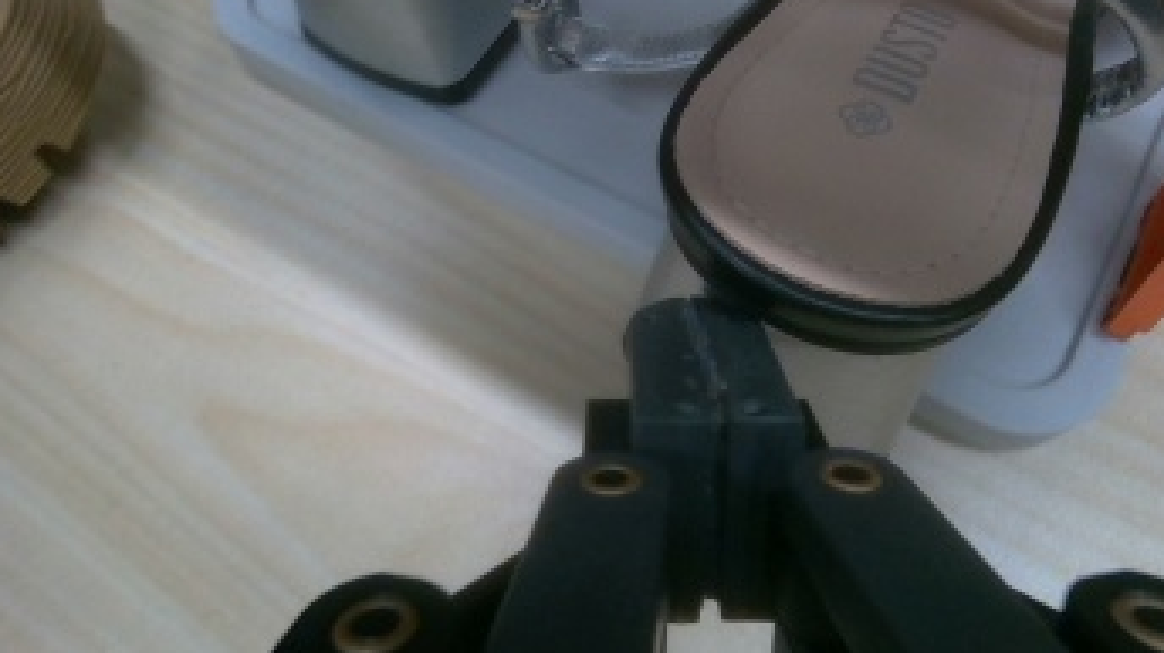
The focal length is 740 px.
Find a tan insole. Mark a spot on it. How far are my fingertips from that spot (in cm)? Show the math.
Where the fingertips would meet: at (679, 351), depth ≈ 11.2 cm
Tan insole: at (867, 123), depth ≈ 9.7 cm
Ahead = object depth - fingertip depth = 9.7 - 11.2 = -1.5 cm
Right of the fingertips ≈ 2.4 cm
Down from the fingertips ≈ -3.1 cm
Distance = sqrt(ahead^2 + right^2 + down^2) = sqrt((-1.5)^2 + 2.4^2 + (-3.1)^2) = 4.2 cm
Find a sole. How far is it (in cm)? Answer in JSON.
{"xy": [1, 72], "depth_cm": 16.1}
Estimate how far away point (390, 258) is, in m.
0.177
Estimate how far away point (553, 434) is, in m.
0.159
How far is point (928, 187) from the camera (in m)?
0.092
